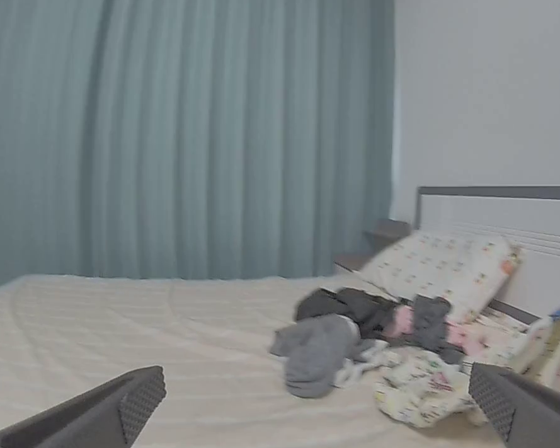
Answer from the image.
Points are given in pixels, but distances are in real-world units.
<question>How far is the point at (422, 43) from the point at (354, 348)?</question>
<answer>Roughly 164 centimeters.</answer>
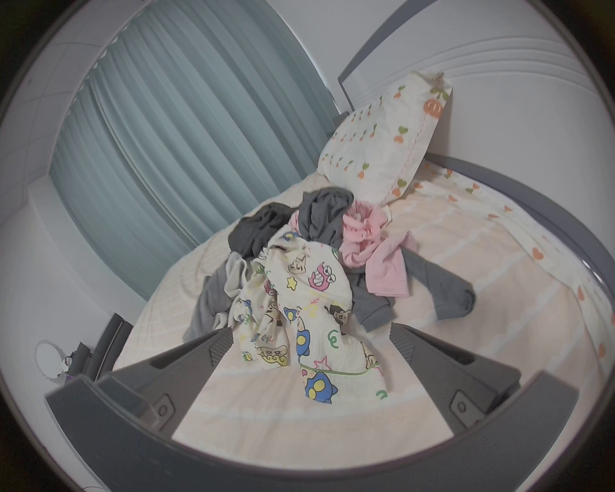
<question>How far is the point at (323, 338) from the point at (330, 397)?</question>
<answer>Roughly 7 centimeters.</answer>
